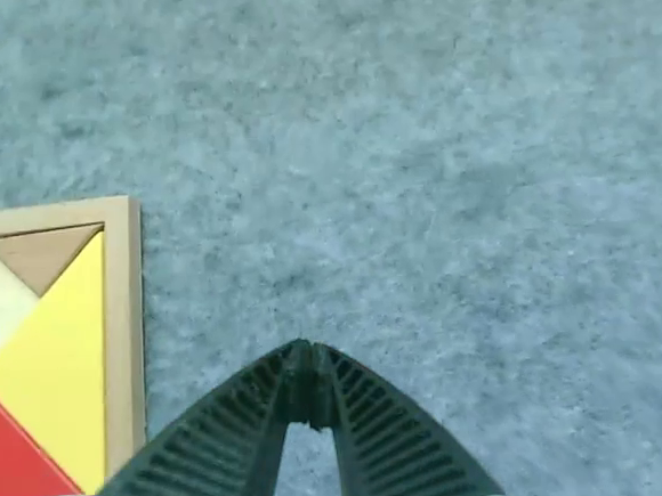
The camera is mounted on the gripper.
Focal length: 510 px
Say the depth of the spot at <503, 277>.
Approx. 17.4 centimetres.

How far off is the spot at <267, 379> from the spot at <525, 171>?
Approx. 12.1 centimetres.

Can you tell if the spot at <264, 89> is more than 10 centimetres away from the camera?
Yes.

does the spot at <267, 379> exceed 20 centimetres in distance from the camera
No.

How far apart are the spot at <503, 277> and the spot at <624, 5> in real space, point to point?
Approx. 11.2 centimetres.

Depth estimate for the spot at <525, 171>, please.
Approx. 18.1 centimetres.

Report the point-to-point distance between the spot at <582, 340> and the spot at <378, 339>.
Approx. 6.7 centimetres.

